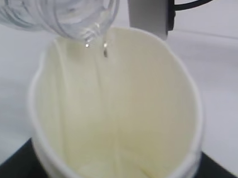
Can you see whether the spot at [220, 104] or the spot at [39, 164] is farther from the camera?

The spot at [220, 104]

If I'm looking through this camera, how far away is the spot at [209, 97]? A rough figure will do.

311 mm

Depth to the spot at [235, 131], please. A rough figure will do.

273 mm

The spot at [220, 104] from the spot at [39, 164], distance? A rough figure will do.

249 mm

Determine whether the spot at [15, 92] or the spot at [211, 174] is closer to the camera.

The spot at [211, 174]

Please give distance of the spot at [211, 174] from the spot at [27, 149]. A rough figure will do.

60 mm

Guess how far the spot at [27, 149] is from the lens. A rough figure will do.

96 mm

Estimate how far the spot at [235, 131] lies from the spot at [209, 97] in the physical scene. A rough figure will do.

51 mm

